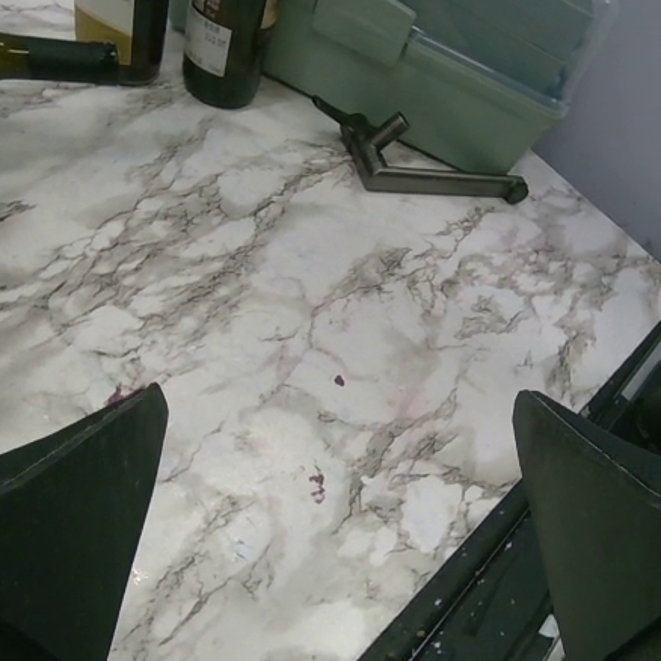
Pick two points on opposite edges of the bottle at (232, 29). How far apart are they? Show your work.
Actual size ≈ 7.0 cm
Endpoints: (188, 23), (268, 35)
Apparent size = sqrt((268 - 188)^2 + (35 - 23)^2) = 81 px
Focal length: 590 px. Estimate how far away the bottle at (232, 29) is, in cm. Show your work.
Distance = focal length * actual size / apparent size = 590 * 7.0 / 81 = 51.0 cm
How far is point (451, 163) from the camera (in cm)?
64.4
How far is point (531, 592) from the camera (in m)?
0.39
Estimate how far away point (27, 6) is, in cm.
56.0
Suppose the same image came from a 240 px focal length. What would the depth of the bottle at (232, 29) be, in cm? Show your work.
Distance = focal length * actual size / apparent size = 240 * 7.0 / 81 = 20.7 cm
